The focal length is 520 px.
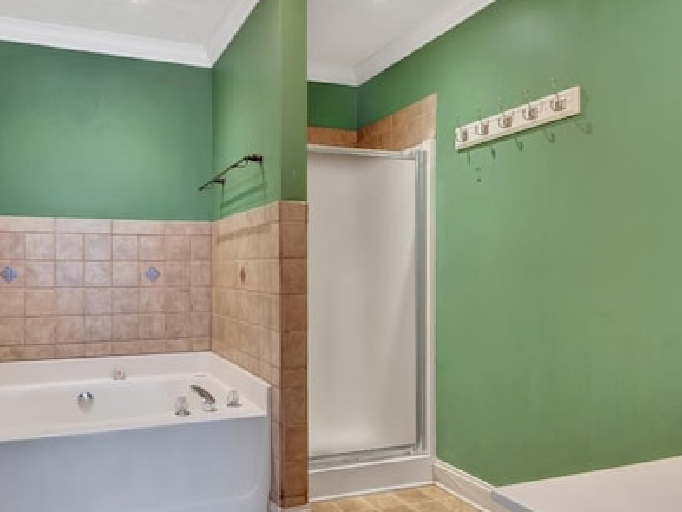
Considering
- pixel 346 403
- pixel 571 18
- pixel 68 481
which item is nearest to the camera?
pixel 68 481

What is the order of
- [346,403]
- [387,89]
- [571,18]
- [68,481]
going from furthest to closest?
[387,89], [346,403], [571,18], [68,481]

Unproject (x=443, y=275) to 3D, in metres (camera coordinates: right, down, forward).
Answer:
(0.54, 0.11, 2.99)

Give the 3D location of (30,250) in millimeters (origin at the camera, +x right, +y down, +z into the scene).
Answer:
(-1818, -34, 2827)

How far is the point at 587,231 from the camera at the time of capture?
2.23m

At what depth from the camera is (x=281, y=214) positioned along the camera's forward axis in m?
2.34

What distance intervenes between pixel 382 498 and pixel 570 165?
1.83 metres

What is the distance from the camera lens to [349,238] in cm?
292

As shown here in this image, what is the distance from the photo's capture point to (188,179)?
3290 millimetres

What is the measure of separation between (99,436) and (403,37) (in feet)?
8.93

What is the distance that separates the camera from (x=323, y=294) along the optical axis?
9.29 feet

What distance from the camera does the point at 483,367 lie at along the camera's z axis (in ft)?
8.87

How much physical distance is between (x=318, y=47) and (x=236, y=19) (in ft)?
2.15

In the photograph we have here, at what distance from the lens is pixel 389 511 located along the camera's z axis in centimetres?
259

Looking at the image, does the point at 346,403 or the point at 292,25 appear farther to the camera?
the point at 346,403

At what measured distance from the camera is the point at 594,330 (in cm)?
220

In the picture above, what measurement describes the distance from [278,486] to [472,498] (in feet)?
3.48

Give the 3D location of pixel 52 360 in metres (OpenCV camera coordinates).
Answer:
(-1.70, 0.61, 2.84)

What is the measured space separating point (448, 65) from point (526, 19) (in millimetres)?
503

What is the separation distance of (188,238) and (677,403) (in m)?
2.56

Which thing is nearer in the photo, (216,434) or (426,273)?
(216,434)

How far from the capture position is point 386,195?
302 cm
